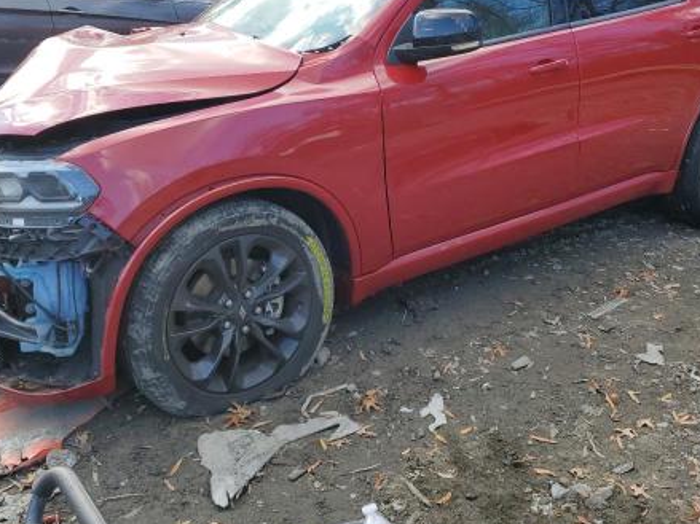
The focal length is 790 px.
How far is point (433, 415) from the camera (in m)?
3.012
